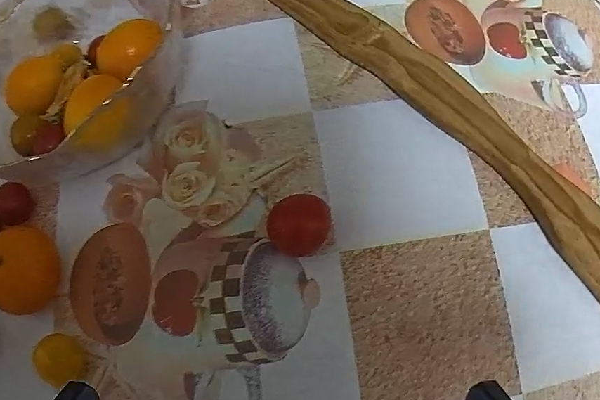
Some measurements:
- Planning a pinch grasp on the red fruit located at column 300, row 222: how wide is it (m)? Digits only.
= 0.023
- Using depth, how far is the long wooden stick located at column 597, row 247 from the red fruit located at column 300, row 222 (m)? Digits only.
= 0.120
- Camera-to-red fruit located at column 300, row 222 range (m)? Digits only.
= 0.153
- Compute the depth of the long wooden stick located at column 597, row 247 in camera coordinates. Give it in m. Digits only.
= 0.138
